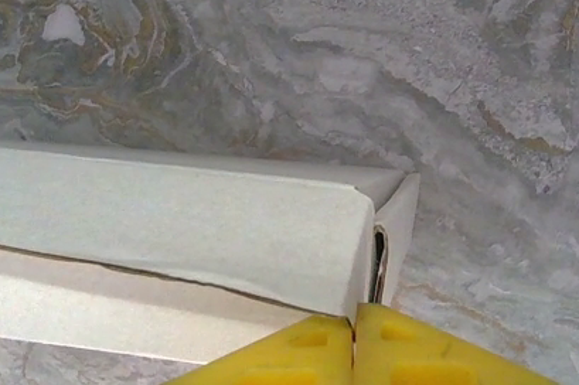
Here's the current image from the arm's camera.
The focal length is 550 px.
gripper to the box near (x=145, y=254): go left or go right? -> left
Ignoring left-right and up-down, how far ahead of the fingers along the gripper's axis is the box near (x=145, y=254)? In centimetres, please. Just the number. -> 1.2
